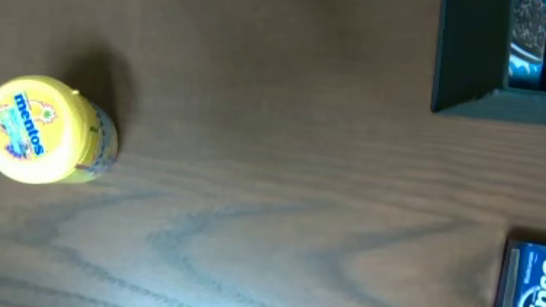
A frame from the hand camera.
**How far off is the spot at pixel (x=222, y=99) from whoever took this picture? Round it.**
Approximately 0.33 metres.

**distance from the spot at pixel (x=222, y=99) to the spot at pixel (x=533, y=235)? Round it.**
Best guess: 0.23 metres.

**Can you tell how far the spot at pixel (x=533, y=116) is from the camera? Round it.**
Maybe 0.32 metres.

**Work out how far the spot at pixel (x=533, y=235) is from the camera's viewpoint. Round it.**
Roughly 0.34 metres.

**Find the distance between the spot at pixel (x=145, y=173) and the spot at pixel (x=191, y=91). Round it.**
Estimated: 0.06 metres.

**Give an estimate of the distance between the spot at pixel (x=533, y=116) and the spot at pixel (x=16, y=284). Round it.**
Just about 0.36 metres.

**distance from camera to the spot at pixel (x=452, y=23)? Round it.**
It's 0.33 metres away.

